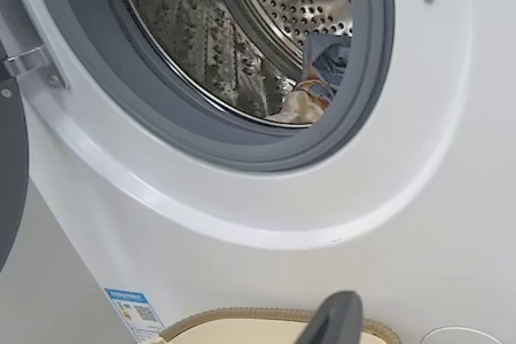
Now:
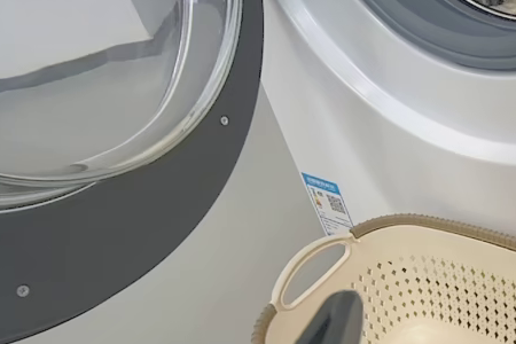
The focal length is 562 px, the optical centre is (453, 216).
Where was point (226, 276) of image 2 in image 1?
out of view
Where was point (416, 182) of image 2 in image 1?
[219, 281]
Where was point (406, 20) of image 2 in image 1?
[184, 136]
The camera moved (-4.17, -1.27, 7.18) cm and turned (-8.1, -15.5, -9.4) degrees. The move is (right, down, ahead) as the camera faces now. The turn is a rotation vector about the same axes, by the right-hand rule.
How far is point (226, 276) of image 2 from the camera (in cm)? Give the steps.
Same point in image 1: out of view, so can't triangulate
Estimated depth ≈ 70.7 cm
